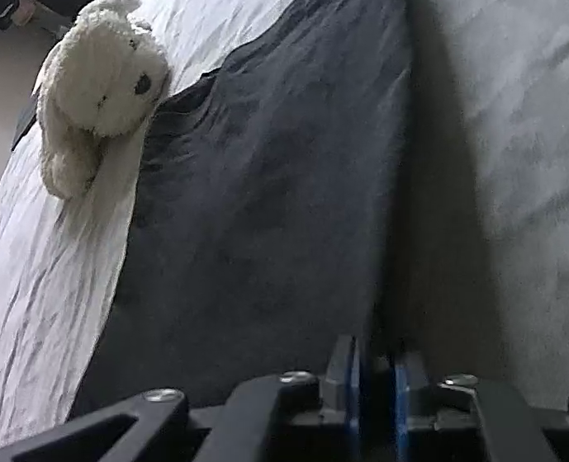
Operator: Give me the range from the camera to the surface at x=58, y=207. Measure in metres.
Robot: 0.787
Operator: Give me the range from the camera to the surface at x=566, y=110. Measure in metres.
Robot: 0.189
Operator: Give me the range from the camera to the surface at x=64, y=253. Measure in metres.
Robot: 0.657
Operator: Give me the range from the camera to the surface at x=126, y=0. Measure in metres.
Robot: 0.641
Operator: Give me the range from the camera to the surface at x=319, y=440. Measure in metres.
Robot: 0.097
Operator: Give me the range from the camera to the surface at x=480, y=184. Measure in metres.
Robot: 0.208
